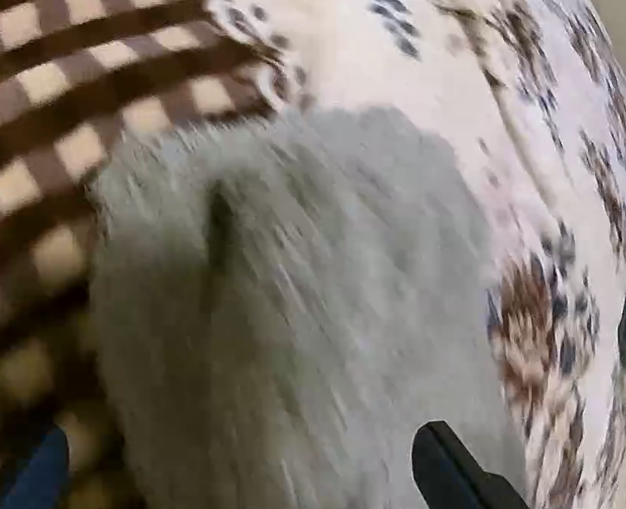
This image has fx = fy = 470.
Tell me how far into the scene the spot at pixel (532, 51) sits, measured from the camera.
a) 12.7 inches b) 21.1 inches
b
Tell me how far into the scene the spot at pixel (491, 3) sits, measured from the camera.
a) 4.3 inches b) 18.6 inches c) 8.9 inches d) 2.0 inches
b
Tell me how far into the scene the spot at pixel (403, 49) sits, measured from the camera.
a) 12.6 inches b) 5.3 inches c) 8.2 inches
a
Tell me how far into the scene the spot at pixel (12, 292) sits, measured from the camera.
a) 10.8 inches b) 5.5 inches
b
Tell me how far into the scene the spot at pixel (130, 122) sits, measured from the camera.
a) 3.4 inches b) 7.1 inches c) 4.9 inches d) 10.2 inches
b
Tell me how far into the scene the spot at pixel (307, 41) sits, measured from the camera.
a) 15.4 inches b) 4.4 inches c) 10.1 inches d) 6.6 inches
c
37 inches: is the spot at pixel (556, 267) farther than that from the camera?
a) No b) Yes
a
